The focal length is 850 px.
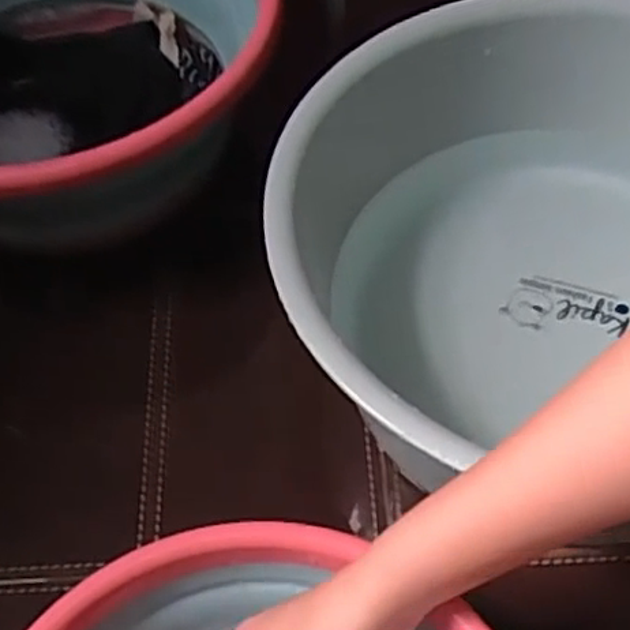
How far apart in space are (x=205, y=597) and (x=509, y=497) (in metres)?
0.189

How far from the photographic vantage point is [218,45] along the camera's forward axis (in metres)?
0.738

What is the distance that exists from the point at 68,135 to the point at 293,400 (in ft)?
0.964

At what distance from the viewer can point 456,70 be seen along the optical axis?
60.7 cm

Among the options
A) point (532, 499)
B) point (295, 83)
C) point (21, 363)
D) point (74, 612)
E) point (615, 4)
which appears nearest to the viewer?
point (532, 499)

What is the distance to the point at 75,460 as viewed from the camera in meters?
0.784

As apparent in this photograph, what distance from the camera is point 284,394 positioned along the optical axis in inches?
30.40

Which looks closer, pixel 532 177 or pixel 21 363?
pixel 532 177

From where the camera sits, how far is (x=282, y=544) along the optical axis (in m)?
0.417

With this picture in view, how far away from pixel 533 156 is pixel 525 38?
88 millimetres

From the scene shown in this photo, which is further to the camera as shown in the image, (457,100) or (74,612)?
(457,100)

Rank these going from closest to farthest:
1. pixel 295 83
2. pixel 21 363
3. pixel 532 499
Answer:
pixel 532 499 → pixel 21 363 → pixel 295 83

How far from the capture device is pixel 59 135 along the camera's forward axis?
68.8 cm

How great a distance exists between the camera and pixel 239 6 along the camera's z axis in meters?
0.707

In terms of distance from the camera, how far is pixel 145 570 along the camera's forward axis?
412 millimetres

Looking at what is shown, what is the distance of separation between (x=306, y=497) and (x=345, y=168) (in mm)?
324

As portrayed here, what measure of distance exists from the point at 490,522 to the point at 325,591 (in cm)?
8.3

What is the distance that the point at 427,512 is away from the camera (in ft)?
1.149

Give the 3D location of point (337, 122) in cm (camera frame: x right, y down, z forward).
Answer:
(1.5, -12.9, 59.1)

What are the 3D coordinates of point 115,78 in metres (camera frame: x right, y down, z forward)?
(-0.166, -0.193, 0.725)

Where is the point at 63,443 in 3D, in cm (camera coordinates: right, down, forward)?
(-23.5, 12.1, 77.8)

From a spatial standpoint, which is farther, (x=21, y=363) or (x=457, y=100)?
(x=21, y=363)

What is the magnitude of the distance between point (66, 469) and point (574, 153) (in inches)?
20.58
